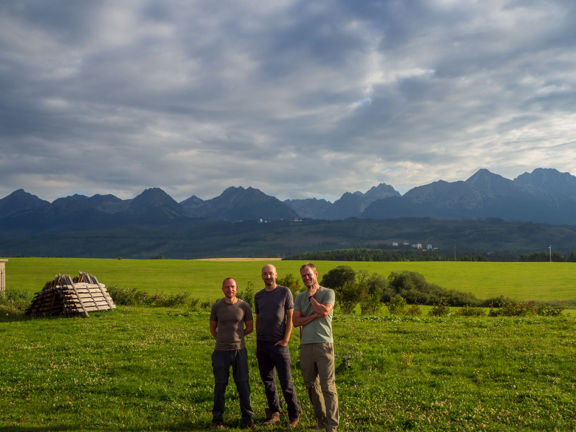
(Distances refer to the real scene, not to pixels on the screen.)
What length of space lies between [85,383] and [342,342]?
348 inches

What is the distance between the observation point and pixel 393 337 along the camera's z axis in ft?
54.1

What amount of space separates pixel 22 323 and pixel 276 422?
62.2 feet

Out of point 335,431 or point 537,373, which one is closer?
point 335,431

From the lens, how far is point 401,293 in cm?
6599

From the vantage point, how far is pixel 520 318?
21409 millimetres

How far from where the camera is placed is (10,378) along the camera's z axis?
461 inches

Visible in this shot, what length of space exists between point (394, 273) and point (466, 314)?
41949mm

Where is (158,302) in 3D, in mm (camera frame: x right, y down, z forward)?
(-11787, 7995, 36918)

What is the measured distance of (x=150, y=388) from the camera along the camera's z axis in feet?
35.0

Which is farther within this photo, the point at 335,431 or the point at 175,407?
the point at 175,407

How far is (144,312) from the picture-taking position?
26.6 m

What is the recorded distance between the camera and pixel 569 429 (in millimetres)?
7826

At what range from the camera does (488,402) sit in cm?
922

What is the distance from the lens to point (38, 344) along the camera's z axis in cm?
1601

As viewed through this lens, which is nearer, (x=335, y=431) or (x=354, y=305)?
(x=335, y=431)

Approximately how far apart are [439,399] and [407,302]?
56923mm

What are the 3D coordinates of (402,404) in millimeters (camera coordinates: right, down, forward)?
(2695, 4459, 9264)

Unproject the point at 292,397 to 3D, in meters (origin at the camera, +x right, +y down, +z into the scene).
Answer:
(0.11, 3.75, 8.21)

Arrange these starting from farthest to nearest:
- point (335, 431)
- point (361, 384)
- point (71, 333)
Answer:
point (71, 333), point (361, 384), point (335, 431)

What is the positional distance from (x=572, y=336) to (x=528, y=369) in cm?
560

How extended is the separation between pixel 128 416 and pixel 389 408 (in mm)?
5823

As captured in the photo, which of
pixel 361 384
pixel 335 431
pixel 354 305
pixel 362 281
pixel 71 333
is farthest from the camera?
pixel 362 281
